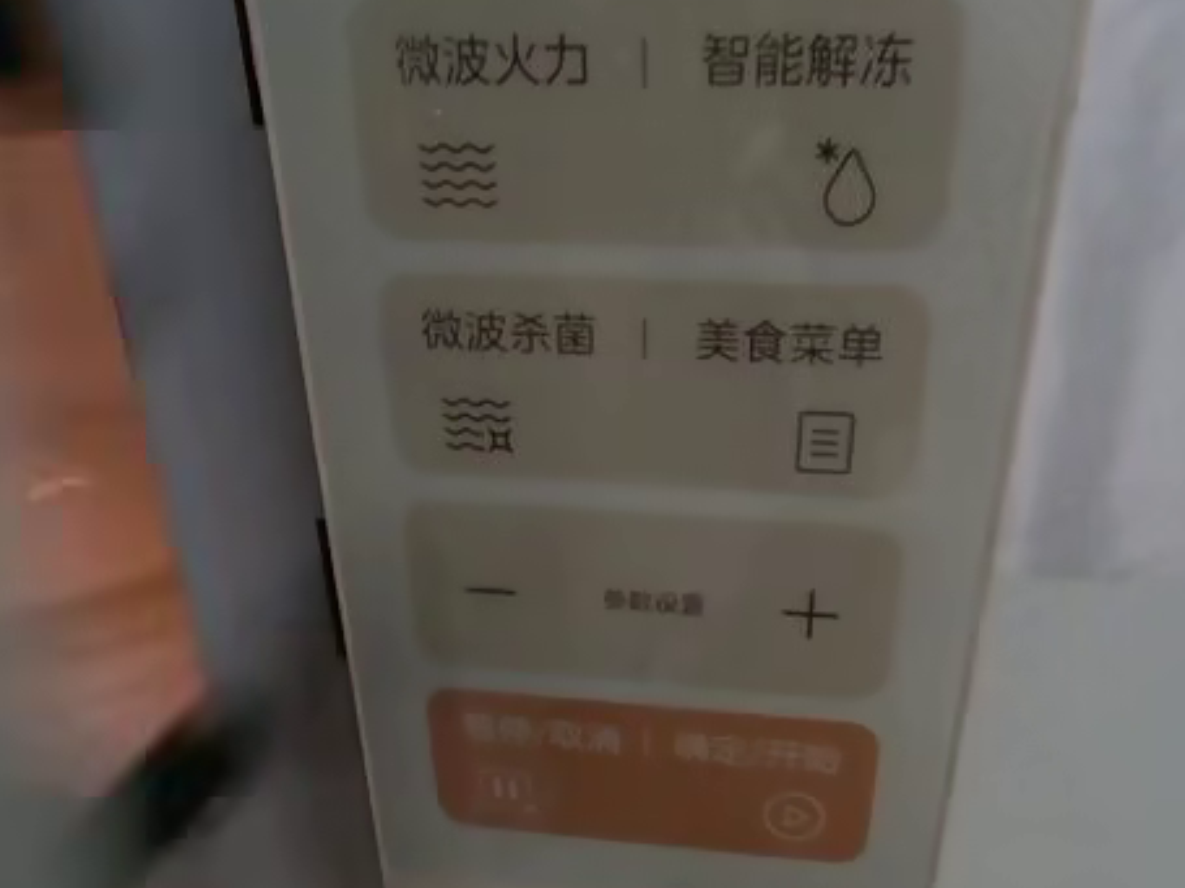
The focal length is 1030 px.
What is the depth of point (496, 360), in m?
0.112
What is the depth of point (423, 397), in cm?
11.5
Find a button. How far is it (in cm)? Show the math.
Pixel: (701, 602)
Edges: (412, 586), (895, 614)
Apparent span = √((895 - 412)² + (614 - 586)²) = 484 px
Real span ≈ 5.8 cm
Depth = focal length · real span / apparent span = 1030 · 5.8 / 484 = 12.3 cm
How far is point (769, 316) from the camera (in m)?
0.105
